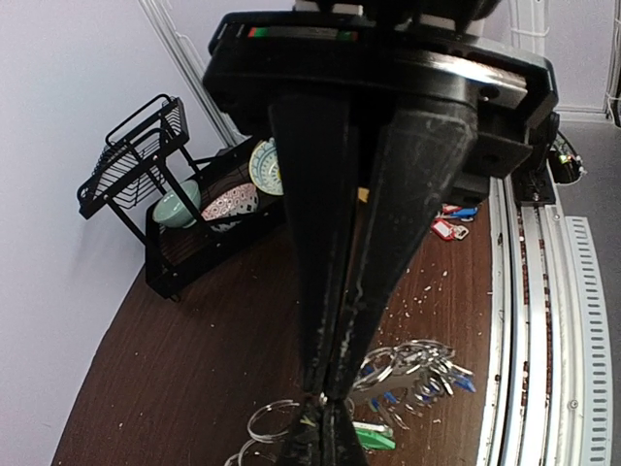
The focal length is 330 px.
Q: I need to know which of the spot at pixel column 274, row 116 and the spot at pixel column 161, row 249 is farther from the camera.
A: the spot at pixel column 161, row 249
Q: For this image, determine the depth of the spot at pixel column 310, row 263. (Unit: inches) No need to be exact. Don't use digits.
A: three inches
Q: In this image, which is closer: the spot at pixel column 137, row 86 or the spot at pixel column 243, row 449?
A: the spot at pixel column 243, row 449
Q: What's the range from the camera to the spot at pixel column 146, row 128, in inches? No need to be exact. Don't use digits.
A: twenty-three inches
Q: the depth at the spot at pixel column 162, row 318, in inches? No need to be exact. Don't use digits.
A: twenty-two inches
